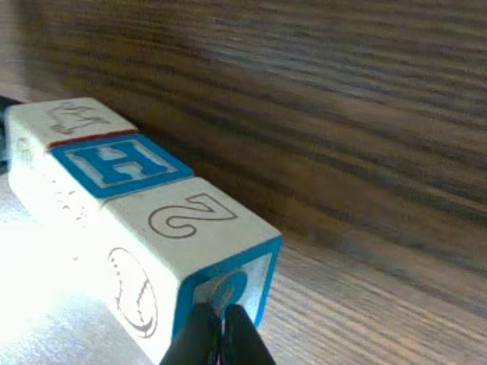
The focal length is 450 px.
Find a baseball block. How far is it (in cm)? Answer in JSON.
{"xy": [189, 250], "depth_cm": 9.2}
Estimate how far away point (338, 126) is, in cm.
10.2
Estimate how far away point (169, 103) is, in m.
0.136
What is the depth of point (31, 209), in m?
0.135
